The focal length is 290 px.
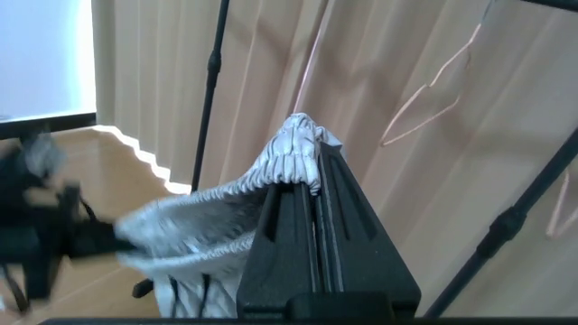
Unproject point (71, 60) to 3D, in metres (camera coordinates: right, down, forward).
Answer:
(-1.166, -0.560, 1.574)

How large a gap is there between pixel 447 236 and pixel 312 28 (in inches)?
27.28

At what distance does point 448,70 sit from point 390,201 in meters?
0.39

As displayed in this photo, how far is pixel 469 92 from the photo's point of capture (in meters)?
0.68

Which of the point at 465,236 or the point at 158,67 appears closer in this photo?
the point at 465,236

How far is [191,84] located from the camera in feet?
3.58

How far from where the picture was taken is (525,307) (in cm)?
80.0

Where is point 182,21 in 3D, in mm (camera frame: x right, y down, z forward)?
(-358, -494, 1006)

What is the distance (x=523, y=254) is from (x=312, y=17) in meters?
0.84

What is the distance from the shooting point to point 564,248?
70.5cm

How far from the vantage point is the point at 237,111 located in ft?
3.32

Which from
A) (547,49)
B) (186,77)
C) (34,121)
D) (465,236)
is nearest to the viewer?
(547,49)

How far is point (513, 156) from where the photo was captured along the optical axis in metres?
0.68

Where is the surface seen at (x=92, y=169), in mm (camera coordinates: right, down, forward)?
(-937, 26, 1406)

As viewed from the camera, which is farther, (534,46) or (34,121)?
(34,121)

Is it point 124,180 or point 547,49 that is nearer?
point 547,49

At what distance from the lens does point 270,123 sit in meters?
1.01

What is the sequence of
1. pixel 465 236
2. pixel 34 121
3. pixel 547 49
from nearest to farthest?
pixel 547 49 < pixel 465 236 < pixel 34 121

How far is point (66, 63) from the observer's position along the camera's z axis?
156.4 cm

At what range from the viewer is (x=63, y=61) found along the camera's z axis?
1.55 meters

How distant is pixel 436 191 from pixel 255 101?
60.9 centimetres

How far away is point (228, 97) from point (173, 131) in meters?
0.35

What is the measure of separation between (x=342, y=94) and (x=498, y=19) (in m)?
0.38
